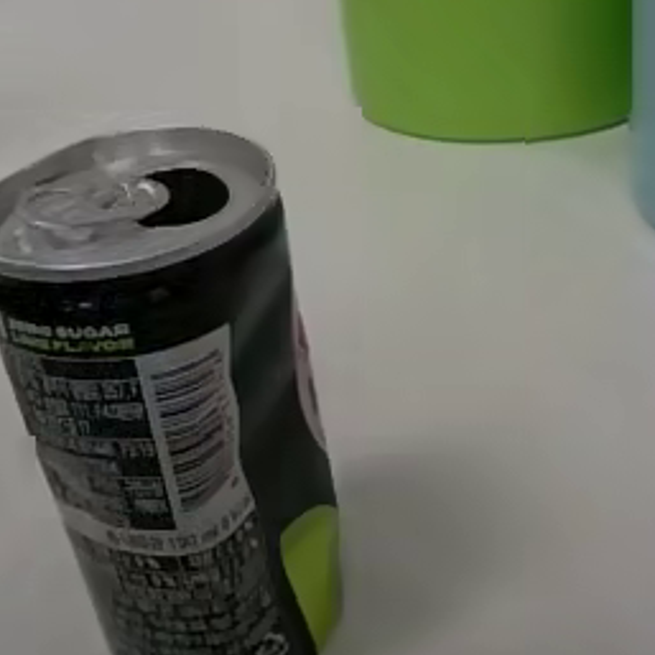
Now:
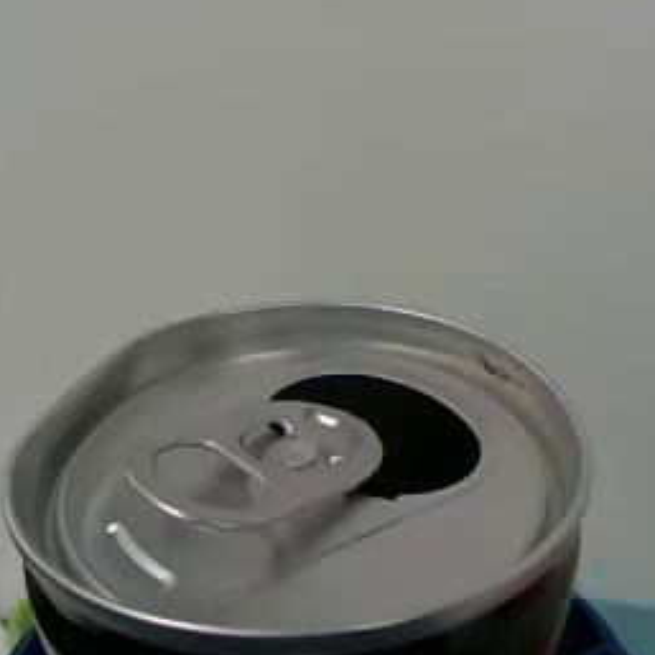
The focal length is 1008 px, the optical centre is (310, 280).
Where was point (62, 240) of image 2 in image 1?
out of view
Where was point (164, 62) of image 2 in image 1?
out of view
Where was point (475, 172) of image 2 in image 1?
out of view
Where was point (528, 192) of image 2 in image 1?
out of view
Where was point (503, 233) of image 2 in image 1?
out of view
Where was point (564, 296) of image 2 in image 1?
out of view
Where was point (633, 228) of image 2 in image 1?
out of view
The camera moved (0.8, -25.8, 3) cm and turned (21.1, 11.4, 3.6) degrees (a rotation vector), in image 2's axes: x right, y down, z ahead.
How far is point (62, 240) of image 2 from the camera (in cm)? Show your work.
In image 1: out of view, so can't triangulate
Depth by eye: about 61.3 cm
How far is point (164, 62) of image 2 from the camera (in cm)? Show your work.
In image 1: out of view, so can't triangulate
Depth by eye: about 50.1 cm
